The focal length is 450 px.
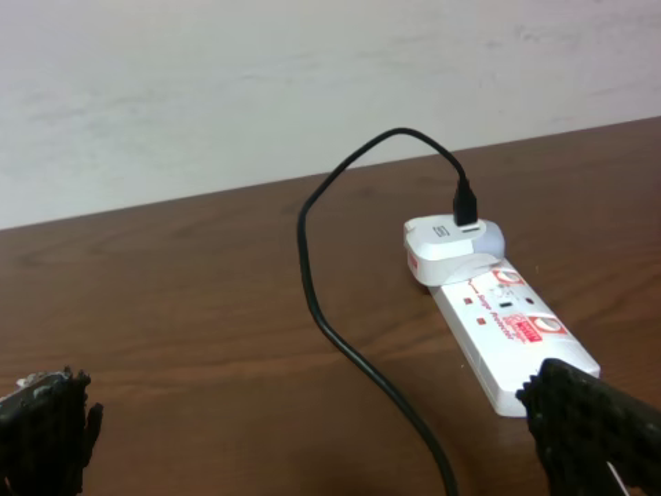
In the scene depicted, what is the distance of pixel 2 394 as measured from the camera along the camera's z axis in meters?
0.330

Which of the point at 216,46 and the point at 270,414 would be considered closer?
the point at 270,414

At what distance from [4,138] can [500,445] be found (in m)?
0.634

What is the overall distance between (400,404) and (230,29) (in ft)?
1.477

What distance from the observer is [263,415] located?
28.9cm

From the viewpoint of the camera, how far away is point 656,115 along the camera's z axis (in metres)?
0.641

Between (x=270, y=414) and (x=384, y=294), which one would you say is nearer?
(x=270, y=414)

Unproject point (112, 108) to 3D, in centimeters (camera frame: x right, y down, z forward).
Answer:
(-27.3, -17.5, 53.7)

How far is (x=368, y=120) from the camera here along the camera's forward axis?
0.591 meters

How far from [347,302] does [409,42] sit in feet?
1.156

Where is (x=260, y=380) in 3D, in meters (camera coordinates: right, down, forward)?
(-0.050, 0.094, 0.314)

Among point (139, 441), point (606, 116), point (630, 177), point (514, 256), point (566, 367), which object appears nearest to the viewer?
point (566, 367)

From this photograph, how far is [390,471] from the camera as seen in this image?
0.248 meters

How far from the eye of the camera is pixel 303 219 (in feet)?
1.639

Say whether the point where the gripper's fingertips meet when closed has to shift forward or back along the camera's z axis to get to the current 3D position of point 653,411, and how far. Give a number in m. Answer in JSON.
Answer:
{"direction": "back", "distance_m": 0.021}

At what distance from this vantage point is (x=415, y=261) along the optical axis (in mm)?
345

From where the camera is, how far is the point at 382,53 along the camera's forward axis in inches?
21.65

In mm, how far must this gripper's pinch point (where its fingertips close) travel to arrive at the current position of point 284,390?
221

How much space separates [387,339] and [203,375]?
139 millimetres

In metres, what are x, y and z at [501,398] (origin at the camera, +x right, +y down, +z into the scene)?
(0.098, 0.087, 0.266)

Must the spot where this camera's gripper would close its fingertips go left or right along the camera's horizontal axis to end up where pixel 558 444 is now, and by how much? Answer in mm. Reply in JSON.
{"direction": "right", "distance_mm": 52}

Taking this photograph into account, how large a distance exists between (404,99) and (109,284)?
419 mm

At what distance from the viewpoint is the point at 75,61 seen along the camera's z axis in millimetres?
504

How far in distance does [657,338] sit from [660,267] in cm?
8.7

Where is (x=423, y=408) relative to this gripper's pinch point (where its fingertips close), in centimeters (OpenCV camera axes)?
(6.4, 6.5, 18.6)

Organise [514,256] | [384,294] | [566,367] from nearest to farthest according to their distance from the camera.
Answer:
[566,367], [384,294], [514,256]

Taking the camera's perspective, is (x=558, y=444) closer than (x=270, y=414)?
Yes
